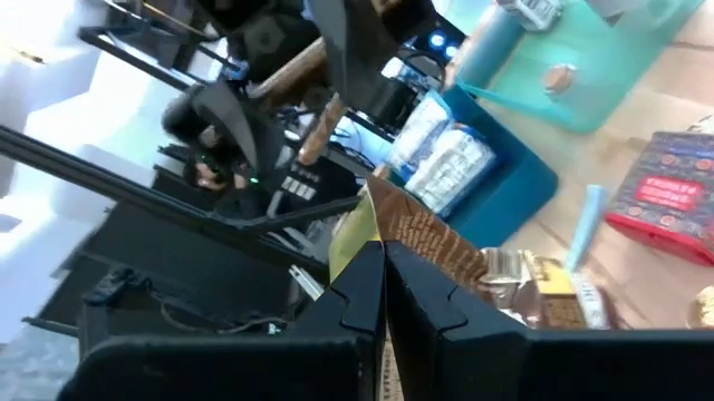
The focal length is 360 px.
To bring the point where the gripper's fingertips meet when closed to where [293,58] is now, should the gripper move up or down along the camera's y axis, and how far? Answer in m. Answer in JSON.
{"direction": "up", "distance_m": 0.108}

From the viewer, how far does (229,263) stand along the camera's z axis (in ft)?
10.298

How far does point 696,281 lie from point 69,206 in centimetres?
466.9

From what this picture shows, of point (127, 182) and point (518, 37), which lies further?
point (127, 182)

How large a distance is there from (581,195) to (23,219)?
15.191ft

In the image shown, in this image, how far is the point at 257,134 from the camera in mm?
205

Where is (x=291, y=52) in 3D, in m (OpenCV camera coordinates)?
(-0.041, -0.092, 0.231)

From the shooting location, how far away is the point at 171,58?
429.0cm

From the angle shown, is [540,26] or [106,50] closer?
[540,26]

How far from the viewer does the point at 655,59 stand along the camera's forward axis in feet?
1.170

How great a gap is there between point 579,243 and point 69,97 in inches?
177.70

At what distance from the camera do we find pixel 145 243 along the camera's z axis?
2.971 meters

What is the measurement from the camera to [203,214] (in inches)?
26.44

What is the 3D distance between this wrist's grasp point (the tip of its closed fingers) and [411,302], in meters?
0.034

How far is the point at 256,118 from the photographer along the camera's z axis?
0.221 metres

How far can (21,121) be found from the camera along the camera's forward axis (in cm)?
319.3

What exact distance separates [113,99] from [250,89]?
14.172 ft

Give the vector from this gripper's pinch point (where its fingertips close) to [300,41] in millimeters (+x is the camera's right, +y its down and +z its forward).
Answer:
(-45, -117, 119)

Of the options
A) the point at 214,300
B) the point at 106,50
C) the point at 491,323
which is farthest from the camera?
the point at 214,300

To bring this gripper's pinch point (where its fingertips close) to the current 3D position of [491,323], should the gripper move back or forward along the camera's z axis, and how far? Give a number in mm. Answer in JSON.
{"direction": "back", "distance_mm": 48}

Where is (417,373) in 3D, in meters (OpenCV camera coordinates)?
(0.013, 0.038, 0.077)

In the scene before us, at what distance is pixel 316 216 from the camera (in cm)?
69.5

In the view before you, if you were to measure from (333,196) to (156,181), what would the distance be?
8.897 feet

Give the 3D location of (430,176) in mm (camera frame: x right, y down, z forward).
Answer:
(104, -30, 511)

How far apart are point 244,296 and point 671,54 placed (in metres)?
3.158

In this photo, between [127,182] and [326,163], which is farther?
[326,163]

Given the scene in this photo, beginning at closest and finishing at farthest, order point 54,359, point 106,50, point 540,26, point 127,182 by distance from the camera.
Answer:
1. point 540,26
2. point 127,182
3. point 106,50
4. point 54,359
